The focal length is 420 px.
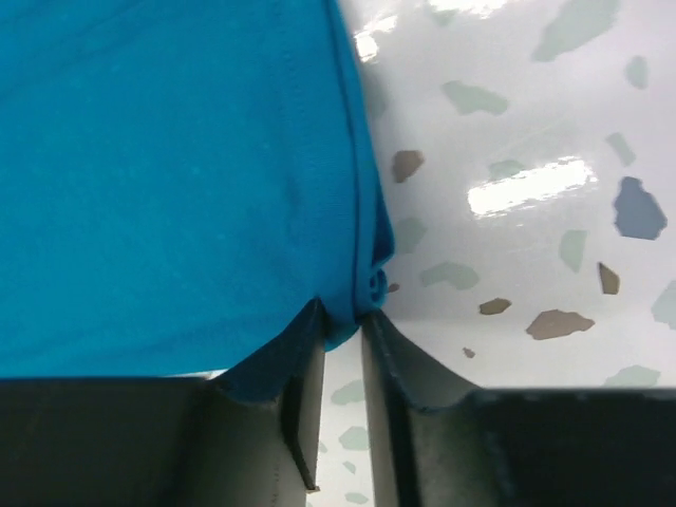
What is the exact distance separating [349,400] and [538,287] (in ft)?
0.284

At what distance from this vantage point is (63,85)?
133 mm

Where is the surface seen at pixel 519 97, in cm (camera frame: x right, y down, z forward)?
(4.8, -4.5, 11.5)

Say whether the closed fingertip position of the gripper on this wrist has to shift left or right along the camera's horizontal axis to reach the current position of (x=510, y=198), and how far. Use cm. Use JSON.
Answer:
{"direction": "right", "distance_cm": 5.2}

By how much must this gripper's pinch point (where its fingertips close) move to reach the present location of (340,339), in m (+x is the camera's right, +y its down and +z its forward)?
(-0.001, 0.011, 0.001)

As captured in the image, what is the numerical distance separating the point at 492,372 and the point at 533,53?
4.22 inches

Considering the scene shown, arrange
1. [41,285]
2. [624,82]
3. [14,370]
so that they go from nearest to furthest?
1. [624,82]
2. [41,285]
3. [14,370]

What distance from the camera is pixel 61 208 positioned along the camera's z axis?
15.2cm

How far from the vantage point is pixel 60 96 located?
0.134 meters

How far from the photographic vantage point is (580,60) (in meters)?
0.109

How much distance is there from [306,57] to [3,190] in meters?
0.126

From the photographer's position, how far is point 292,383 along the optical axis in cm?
7.7

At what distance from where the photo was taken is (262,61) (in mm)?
120

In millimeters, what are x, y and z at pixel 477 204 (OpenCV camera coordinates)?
(41, -17, 130)

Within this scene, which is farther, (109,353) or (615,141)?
(109,353)

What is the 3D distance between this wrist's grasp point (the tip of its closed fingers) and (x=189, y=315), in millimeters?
60

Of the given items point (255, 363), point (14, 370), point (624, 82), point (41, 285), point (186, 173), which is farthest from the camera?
point (14, 370)

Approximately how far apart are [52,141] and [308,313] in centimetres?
10.8

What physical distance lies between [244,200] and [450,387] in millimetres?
92

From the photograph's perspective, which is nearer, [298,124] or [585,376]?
[298,124]

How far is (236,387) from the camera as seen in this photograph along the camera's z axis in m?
0.073

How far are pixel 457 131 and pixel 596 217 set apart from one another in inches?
1.97

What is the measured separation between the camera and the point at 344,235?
0.437 feet

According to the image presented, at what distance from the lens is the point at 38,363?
186 millimetres

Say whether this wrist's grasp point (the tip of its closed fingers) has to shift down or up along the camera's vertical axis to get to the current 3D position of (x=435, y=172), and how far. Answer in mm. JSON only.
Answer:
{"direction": "up", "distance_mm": 45}

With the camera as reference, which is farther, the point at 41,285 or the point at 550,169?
the point at 41,285

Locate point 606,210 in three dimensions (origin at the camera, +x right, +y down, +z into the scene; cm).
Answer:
(7.9, -1.5, 12.4)
